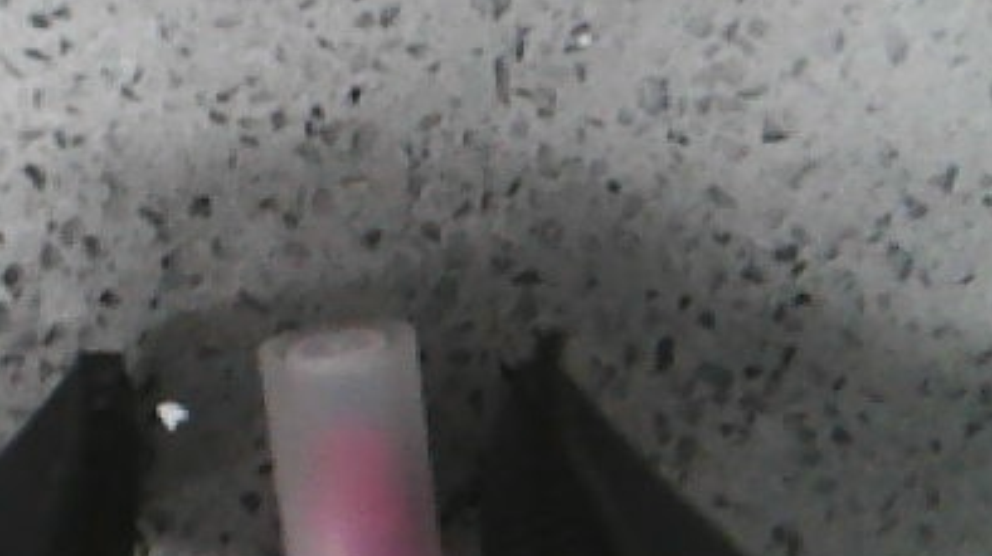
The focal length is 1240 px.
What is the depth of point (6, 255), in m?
0.12
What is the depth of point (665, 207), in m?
0.12
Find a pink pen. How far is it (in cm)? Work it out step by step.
Location: (338, 386)
Edges: (287, 553), (437, 534)
Size in pixels = sqrt((437 - 287)^2 + (553 - 534)^2) = 151 px
Actual size ≈ 1.4 cm
Distance from the camera = focal length * actual size / size in pixels = 1240 * 1.4 / 151 = 11.5 cm
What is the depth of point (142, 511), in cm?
12.5
